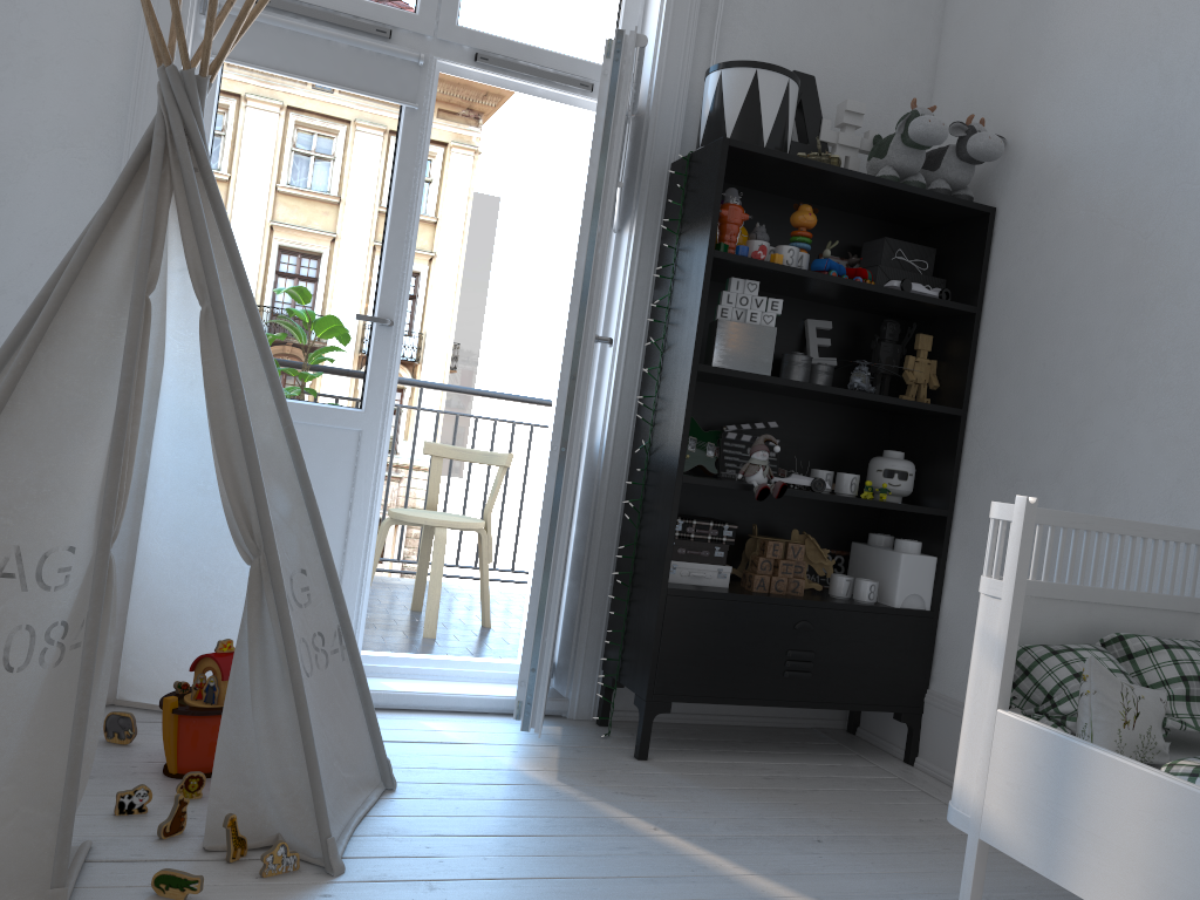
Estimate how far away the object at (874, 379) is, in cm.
311.7
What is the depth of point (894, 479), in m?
3.12
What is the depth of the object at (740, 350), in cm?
293.1
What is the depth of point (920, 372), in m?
3.15
